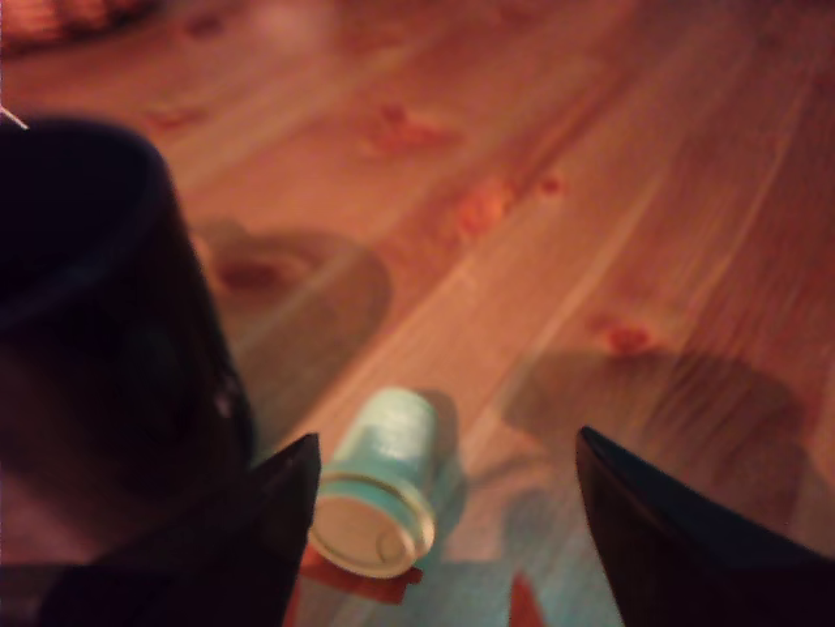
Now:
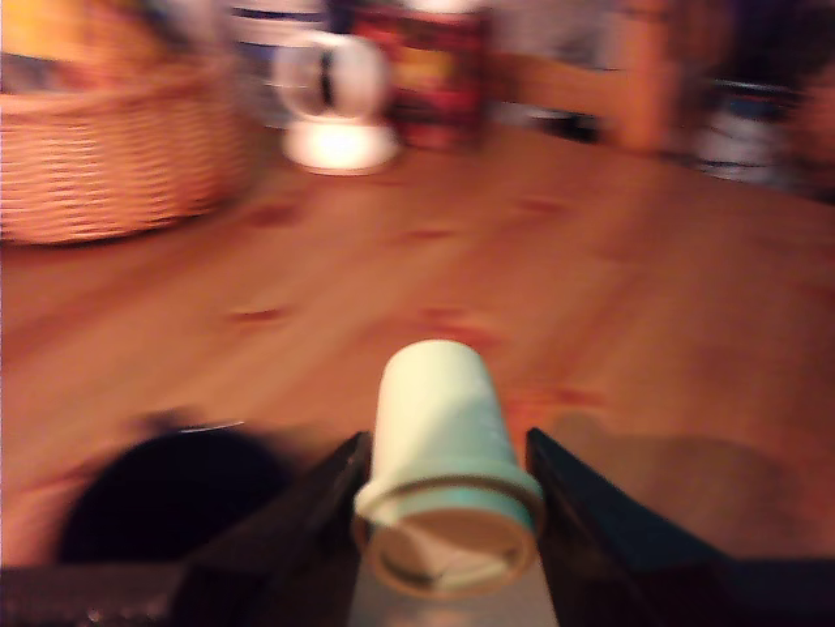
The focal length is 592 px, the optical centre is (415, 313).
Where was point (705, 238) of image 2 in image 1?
[692, 35]
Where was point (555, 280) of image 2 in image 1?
[520, 79]
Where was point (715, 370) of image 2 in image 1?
[702, 155]
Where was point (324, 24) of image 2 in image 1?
out of view
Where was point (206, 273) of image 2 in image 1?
[108, 84]
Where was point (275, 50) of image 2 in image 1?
out of view
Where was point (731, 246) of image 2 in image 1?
[721, 42]
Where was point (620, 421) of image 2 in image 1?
[590, 207]
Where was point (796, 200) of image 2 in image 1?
[793, 1]
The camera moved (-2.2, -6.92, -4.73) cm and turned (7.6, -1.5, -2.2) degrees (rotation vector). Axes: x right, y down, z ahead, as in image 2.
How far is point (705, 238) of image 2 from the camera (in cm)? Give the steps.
Same point in image 1: (692, 35)
Lens distortion: small
Without the rotation = (692, 35) rotated by (-7.6, 1.5, 2.2) degrees = (705, 133)
Disparity in y = 133 − 238 = -105 px
Pixels from centre = 133 − 313 = -180 px
Depth = (focal length × move down − pixels from centre × move ahead) ÷ disparity = (592 × (-6.92) − (-180) × (-4.73)) ÷ (-105) = (-4096.64 − 851.4) ÷ (-105) = -4948.04 ÷ (-105) = 47.1 cm
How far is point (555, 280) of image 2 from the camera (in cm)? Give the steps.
Same point in image 1: (520, 79)
Lens distortion: small
Without the rotation = (520, 79) rotated by (-7.6, 1.5, 2.2) degrees = (539, 169)
Disparity in y = 169 − 280 = -111 px
Pixels from centre = 169 − 313 = -144 px
Depth = (focal length × move down − pixels from centre × move ahead) ÷ disparity = (592 × (-6.92) − (-144) × (-4.73)) ÷ (-111) = (-4096.64 − 681.12) ÷ (-111) = -4777.76 ÷ (-111) = 43.0 cm
